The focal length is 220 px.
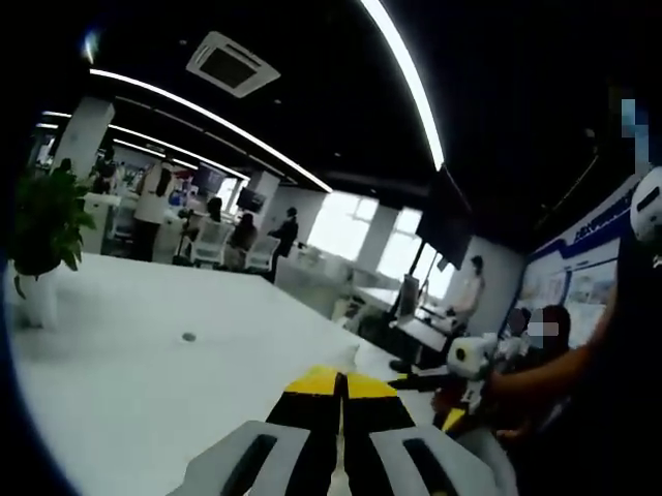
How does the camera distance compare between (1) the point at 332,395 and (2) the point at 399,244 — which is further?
(2) the point at 399,244

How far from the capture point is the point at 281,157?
364.0 cm

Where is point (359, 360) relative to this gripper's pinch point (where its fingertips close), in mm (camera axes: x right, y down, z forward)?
(63, 273, 596)

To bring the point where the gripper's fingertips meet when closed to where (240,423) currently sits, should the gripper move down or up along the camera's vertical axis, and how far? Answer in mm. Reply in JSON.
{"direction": "down", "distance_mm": 224}

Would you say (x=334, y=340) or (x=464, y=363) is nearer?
(x=464, y=363)

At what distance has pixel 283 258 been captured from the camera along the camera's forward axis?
128.6 centimetres

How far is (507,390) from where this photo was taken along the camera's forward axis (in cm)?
24.9

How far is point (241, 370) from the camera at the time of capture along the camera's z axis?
430 millimetres

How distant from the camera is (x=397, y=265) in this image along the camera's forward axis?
14.273ft

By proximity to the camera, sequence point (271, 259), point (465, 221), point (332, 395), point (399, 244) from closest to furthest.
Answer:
point (332, 395), point (465, 221), point (271, 259), point (399, 244)

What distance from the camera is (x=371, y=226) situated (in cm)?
470.0

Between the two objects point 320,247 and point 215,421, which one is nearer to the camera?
point 215,421

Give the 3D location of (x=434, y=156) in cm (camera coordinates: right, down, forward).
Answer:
(100.5, -120.7, 199.4)

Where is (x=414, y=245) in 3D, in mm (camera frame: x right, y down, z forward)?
(1465, -457, 4265)

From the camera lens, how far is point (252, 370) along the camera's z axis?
0.451 meters

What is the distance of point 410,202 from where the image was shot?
417.4 centimetres

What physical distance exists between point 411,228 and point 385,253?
29.83 inches

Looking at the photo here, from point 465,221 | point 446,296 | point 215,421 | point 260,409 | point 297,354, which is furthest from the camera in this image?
point 446,296

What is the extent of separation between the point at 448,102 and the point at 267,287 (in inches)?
90.01

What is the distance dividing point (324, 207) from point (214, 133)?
321.7cm

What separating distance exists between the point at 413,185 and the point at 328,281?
123.43 inches

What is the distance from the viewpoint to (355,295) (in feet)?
7.809

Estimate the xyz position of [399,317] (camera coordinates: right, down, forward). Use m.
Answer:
(0.267, 0.231, 0.971)

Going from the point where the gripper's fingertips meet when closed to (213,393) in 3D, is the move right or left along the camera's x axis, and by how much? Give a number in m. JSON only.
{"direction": "left", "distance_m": 0.246}

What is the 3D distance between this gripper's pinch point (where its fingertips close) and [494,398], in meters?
0.344

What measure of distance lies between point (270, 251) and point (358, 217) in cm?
247.4

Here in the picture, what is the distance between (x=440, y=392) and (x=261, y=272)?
2958 millimetres
